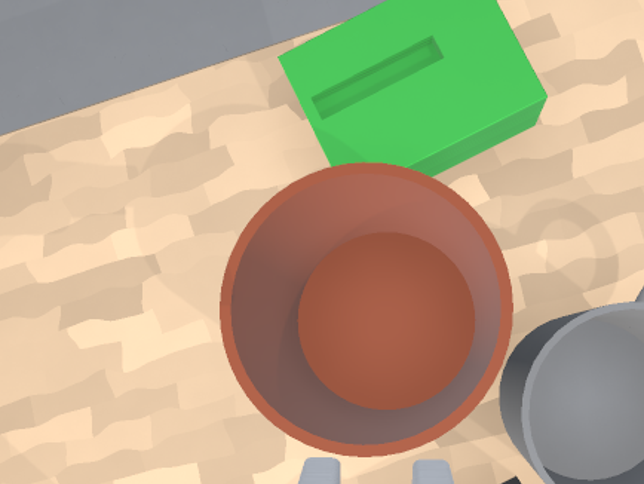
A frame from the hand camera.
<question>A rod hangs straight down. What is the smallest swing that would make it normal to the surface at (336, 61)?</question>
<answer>approximately 0 degrees</answer>
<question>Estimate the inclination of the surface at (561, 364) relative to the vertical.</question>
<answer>approximately 90 degrees</answer>
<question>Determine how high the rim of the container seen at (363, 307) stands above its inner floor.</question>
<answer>approximately 12 cm</answer>
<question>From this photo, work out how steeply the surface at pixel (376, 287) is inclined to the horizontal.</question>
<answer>approximately 0 degrees</answer>
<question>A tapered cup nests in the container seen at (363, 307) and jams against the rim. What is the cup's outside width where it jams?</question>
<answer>approximately 11 cm</answer>
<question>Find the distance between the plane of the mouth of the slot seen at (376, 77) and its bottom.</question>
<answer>approximately 1 cm</answer>
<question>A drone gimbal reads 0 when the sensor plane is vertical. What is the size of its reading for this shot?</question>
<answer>approximately 77 degrees</answer>
